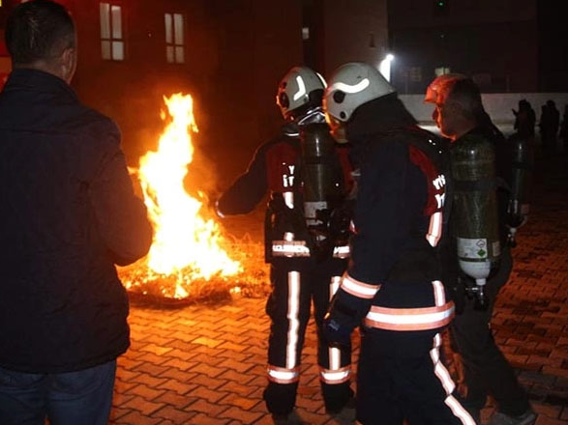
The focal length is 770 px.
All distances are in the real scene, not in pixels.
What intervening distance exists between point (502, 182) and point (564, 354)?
241 centimetres

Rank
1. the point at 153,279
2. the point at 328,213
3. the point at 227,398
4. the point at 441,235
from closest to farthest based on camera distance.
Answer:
the point at 441,235 < the point at 328,213 < the point at 227,398 < the point at 153,279

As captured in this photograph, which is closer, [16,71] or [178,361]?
[16,71]

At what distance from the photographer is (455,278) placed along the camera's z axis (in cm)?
363

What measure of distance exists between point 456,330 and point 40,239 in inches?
103

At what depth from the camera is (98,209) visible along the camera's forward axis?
2.41 m

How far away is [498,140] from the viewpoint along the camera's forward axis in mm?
4312

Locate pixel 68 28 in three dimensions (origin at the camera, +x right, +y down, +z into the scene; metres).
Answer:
(-0.71, -0.61, 2.52)

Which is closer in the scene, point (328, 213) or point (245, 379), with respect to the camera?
point (328, 213)

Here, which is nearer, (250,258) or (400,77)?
(250,258)

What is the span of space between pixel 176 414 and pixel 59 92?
283 centimetres

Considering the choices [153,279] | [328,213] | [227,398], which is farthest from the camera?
[153,279]

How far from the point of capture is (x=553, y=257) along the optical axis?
924 centimetres

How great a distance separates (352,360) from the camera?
18.9 ft

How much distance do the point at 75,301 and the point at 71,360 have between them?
0.19m

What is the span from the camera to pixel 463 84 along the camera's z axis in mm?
4000

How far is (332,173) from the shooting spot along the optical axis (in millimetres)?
4141

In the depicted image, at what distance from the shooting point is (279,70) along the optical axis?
22.7 m

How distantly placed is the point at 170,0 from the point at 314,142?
16119 millimetres

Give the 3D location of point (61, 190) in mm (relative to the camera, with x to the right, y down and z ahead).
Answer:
(-694, -68, 2388)

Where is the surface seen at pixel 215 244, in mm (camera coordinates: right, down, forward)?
(-759, 358, 8481)

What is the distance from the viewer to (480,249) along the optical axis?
11.6 ft

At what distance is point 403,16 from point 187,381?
53690 mm
